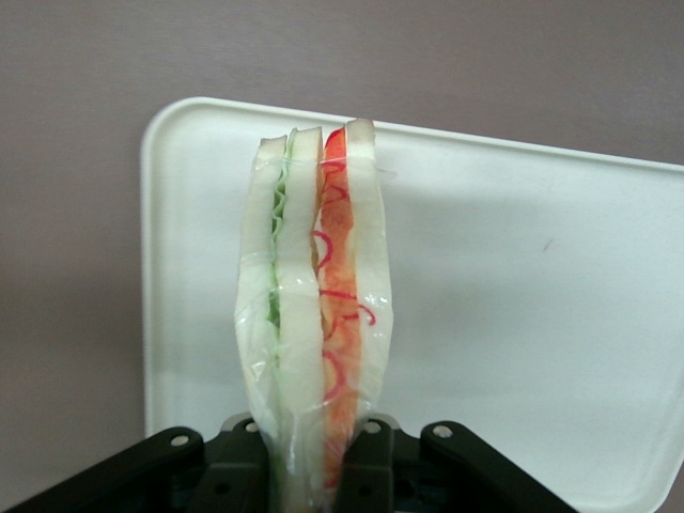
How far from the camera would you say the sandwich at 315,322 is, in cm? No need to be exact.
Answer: roughly 12 cm
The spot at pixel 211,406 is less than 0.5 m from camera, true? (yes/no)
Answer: yes
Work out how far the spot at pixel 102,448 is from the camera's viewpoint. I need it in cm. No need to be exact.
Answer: roughly 29 cm
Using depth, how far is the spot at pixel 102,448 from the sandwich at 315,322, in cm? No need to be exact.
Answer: roughly 27 cm
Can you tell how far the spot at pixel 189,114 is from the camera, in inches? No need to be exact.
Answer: roughly 9 in
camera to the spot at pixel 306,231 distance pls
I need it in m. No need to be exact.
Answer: roughly 0.13 m
